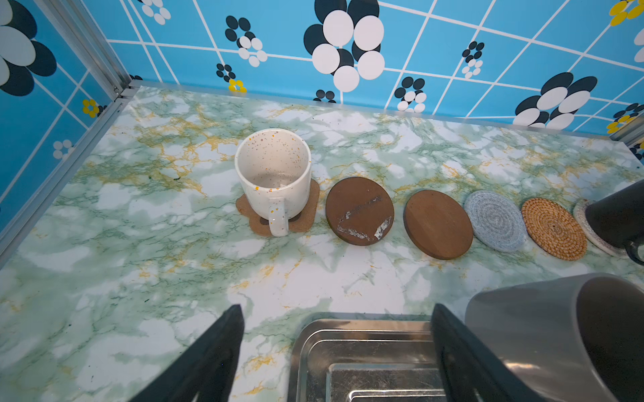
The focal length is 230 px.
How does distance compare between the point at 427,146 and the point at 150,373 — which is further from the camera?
the point at 427,146

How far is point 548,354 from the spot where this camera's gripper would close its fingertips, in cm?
16.6

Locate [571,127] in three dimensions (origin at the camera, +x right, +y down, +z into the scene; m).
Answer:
(0.600, -0.139, 0.577)

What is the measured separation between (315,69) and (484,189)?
0.398 metres

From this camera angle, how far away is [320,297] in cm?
29.2

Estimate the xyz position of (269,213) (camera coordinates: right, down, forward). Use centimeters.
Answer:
(-7.8, 2.9, 26.4)

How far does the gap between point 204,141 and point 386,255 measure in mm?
358

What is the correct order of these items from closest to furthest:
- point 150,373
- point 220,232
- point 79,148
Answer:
point 150,373 < point 220,232 < point 79,148

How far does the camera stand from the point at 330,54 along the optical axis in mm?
448

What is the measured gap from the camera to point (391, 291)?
306mm

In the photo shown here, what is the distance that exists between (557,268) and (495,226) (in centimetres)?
10.4

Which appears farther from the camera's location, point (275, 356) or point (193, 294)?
point (193, 294)

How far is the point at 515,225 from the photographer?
14.88 inches

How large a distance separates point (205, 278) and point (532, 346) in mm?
332

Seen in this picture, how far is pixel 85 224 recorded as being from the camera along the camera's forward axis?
30.3 centimetres

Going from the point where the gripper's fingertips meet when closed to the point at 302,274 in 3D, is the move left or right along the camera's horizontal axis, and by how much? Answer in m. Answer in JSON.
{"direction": "left", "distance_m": 0.044}

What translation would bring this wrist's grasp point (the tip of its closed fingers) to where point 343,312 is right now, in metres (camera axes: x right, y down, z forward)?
(0.010, 0.099, 0.192)

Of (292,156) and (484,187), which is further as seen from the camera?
(484,187)

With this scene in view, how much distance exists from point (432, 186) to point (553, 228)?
0.694ft

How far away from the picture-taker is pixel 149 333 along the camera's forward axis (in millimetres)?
252

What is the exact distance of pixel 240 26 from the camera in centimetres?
41.1

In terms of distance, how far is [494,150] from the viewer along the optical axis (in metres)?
0.478

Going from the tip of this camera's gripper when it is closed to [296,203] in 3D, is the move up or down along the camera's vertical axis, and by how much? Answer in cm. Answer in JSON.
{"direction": "up", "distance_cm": 3.1}

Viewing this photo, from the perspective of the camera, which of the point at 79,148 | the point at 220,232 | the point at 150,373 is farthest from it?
the point at 79,148

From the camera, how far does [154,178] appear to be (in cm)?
35.1

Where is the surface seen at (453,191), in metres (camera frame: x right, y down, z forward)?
(0.211, 0.009, 0.408)

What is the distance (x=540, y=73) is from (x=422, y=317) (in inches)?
20.68
